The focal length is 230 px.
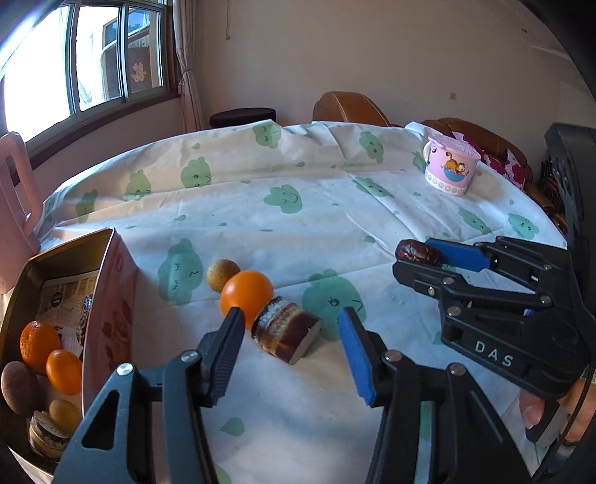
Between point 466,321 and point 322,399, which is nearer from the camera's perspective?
point 466,321

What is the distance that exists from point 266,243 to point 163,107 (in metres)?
2.033

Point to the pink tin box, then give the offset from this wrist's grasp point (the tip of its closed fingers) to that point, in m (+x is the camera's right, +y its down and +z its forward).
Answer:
(111,298), offset (-0.124, -0.005, -0.012)

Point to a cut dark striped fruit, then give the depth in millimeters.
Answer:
(287, 333), 113 millimeters

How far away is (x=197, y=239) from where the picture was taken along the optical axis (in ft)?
0.673

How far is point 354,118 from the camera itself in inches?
41.48

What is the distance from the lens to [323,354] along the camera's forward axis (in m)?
0.133

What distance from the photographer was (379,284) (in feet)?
0.569

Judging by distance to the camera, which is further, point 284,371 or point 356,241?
point 356,241

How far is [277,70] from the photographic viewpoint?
5.598 ft

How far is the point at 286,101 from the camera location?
6.380 ft

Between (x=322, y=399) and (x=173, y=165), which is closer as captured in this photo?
(x=322, y=399)

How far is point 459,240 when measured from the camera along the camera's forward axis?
219mm

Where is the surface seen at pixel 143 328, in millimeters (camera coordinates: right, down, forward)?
(-111, 55, 137)

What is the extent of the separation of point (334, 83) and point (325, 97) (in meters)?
0.769

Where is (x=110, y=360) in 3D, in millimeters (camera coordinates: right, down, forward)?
(-109, 64, 93)

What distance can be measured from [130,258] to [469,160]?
46.7 cm

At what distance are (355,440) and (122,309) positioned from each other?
0.579 feet

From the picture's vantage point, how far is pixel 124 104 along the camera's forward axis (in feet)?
3.275

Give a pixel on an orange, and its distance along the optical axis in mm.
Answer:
[246,292], 133 mm

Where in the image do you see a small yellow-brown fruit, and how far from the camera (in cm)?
[223,274], 15.4 cm

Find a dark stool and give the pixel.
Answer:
[242,117]
